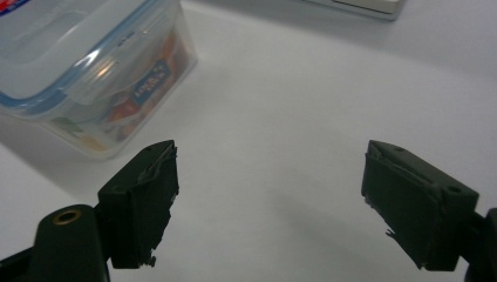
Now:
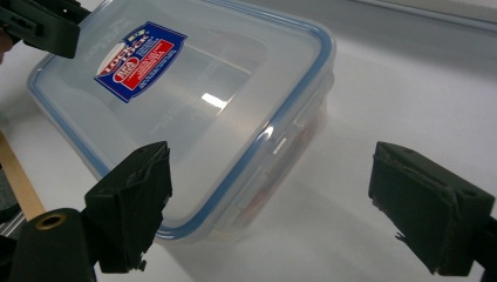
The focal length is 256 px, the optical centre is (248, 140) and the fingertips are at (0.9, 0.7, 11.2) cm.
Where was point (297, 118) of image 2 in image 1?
[144, 25]
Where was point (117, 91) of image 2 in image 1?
out of view
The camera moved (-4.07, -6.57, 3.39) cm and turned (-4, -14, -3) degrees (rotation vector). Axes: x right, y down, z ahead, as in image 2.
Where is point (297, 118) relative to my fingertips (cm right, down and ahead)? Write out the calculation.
Same point in image 1: (144, 25)
Lens distortion: small
Without the rotation = (144, 25) rotated by (4, 14, 3) degrees = (216, 7)
Parallax in y = 7 - 118 = -111 px
Pixels from centre = 7 - 140 = -133 px
Depth = (focal length × move down - pixels from centre × move ahead) / parallax = (256 × (-6.57) - (-133) × 3.39) / (-111) = (-1681.92 - (-450.87)) / (-111) = -1231.05 / (-111) = 11.1 cm
Right of the camera = (x - centre x) × depth / focal length = (297 - 248) × 11.1 / 256 = 2.1 cm
Down from the camera = (y - centre y) × depth / focal length = (118 - 140) × 11.1 / 256 = -1.0 cm
Offset = (right, down, depth) - fingertips = (2.1, -1.0, 11.1) - (0.9, 0.7, 11.2) = (1.2, -1.7, -0.1) cm
Is that point where the fingertips would close? maybe
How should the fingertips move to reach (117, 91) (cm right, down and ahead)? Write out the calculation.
Same point in image 1: out of view, so can't triangulate
Estimated depth ≈ 14.9 cm
Right of the camera = (x - centre x) × depth / focal length = (117 - 248) × 14.9 / 256 = -7.6 cm
Down from the camera = (y - centre y) × depth / focal length = (91 - 140) × 14.9 / 256 = -2.9 cm
Offset = (right, down, depth) - fingertips = (-7.6, -2.9, 14.9) - (0.9, 0.7, 11.2) = (-8.5, -3.6, 3.7) cm
Is that point where the fingertips would close? no
